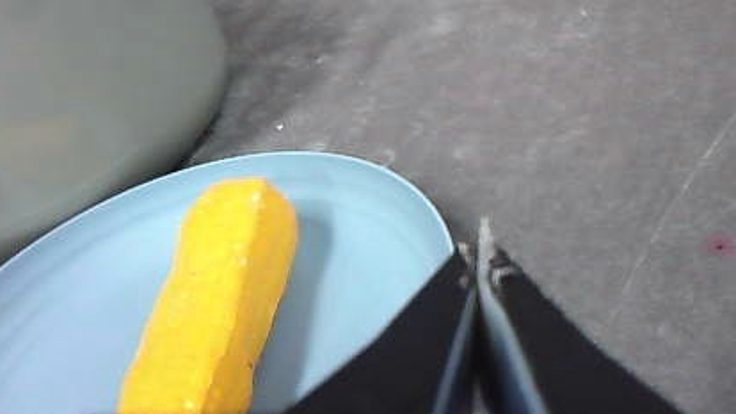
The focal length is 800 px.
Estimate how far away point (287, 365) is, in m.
0.277
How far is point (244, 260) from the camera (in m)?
0.277
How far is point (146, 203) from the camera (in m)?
0.348
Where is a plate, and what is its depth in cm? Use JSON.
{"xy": [24, 347], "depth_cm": 30.8}
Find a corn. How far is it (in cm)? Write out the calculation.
Pixel: (219, 299)
Edges: (162, 289), (272, 324)
Apparent size = √((272 − 162)² + (324 − 289)²) = 115 px
Actual size ≈ 3.9 cm
Distance = focal length × actual size ÷ apparent size = 800 × 3.9 ÷ 115 = 27.1 cm
